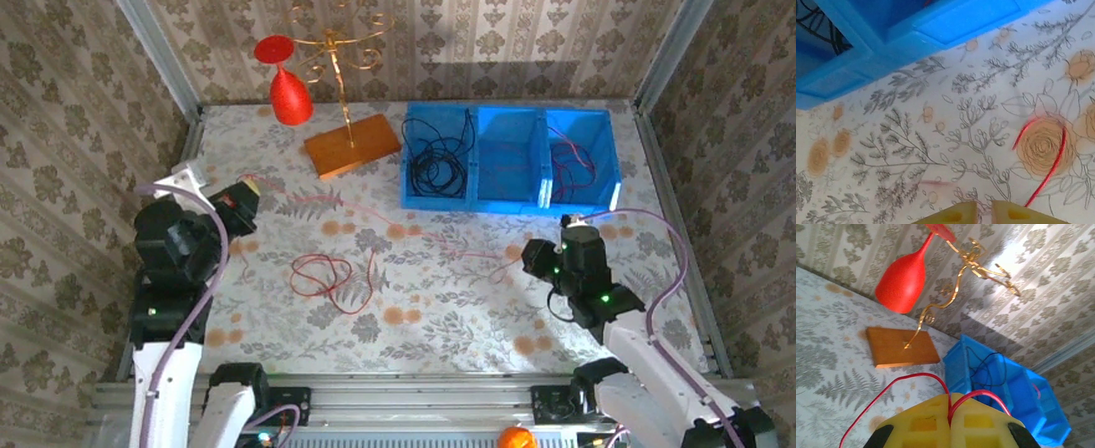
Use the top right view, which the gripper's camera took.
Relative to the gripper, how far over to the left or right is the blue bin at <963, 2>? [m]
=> 0.011 m to the left
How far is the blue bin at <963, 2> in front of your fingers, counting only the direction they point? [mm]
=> 124 mm
